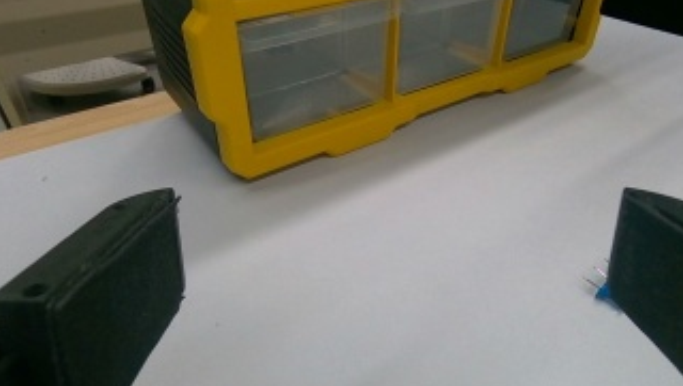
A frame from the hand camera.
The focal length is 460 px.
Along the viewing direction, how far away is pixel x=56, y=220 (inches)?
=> 11.2 inches
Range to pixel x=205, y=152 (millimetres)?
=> 346 millimetres
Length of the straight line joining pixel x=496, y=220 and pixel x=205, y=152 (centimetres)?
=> 21.1 centimetres
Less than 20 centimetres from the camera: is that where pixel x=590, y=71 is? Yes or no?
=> no
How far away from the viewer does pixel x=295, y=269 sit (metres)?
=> 0.252 metres
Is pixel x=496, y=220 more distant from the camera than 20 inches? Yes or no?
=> no
